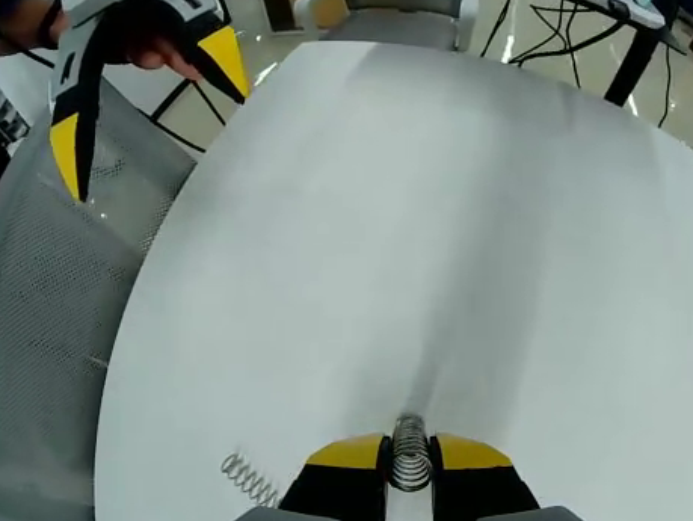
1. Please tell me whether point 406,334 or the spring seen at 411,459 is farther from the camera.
point 406,334
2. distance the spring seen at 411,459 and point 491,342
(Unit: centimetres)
10.8 centimetres
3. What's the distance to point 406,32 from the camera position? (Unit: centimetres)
97.1 centimetres
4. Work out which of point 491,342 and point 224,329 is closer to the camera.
point 491,342
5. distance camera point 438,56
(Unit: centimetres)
30.7 centimetres
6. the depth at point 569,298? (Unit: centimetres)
17.7 centimetres
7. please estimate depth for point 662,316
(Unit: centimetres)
15.4 centimetres
